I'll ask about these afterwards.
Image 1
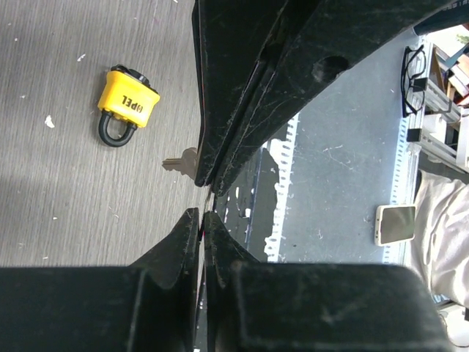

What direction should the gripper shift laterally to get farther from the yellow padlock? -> Right
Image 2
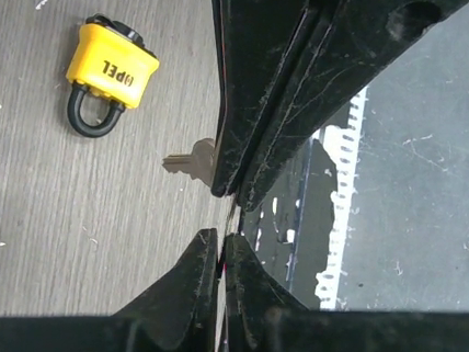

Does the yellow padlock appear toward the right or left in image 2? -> Left
